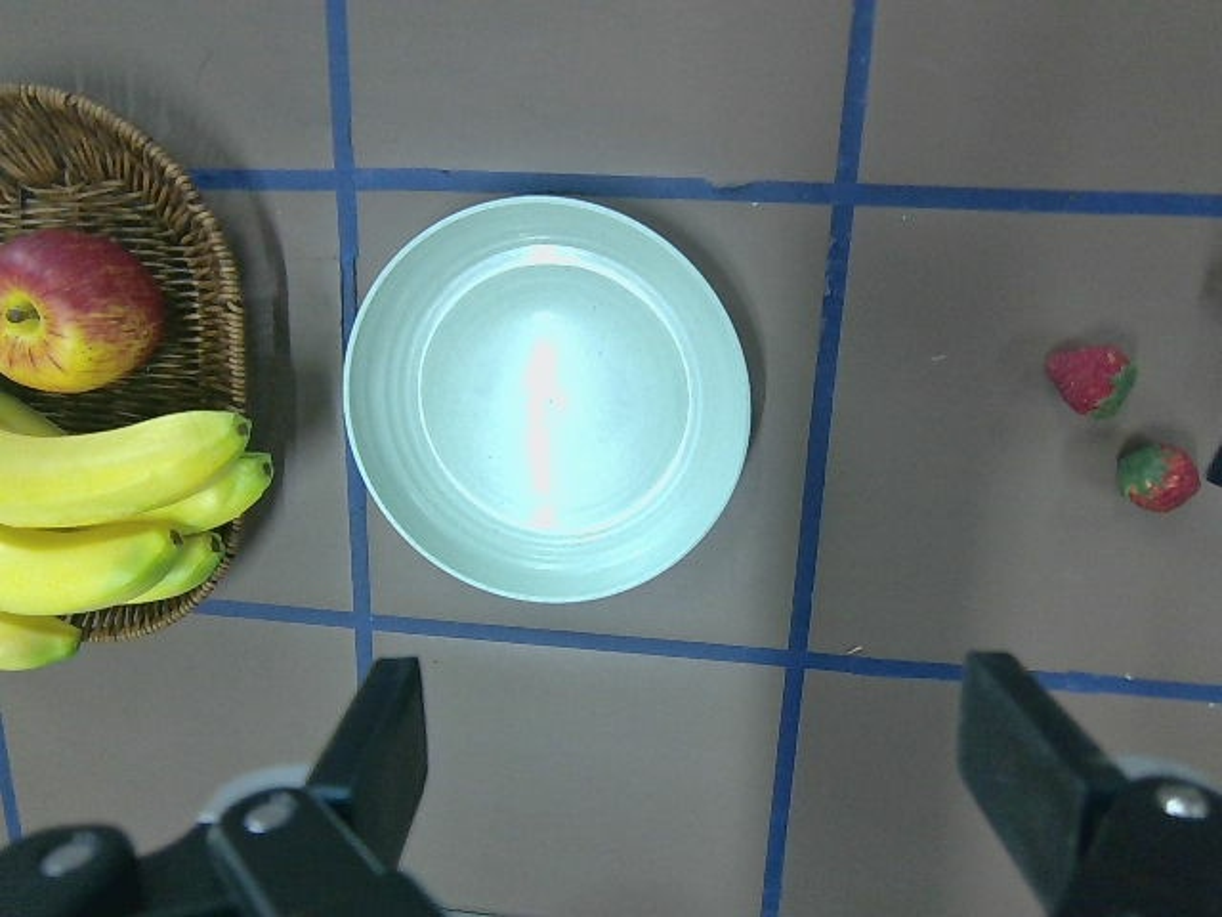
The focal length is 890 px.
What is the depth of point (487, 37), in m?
0.409
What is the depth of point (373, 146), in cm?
42.8
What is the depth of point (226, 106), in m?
0.431
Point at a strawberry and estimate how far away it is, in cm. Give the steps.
Position in the image: (1093, 377)
Edge pixels: (1090, 346), (1090, 415)
Size in pixels = 415 - 346 = 69 px
Real size ≈ 3.1 cm
Distance from the camera = focal length · real size / size in pixels = 890 · 3.1 / 69 = 40.0 cm
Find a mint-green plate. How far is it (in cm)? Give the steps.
Position in the image: (548, 390)
Edge pixels: (344, 399), (749, 399)
Size in pixels = 749 - 344 = 405 px
Real size ≈ 19.6 cm
Distance from the camera = focal length · real size / size in pixels = 890 · 19.6 / 405 = 43.1 cm
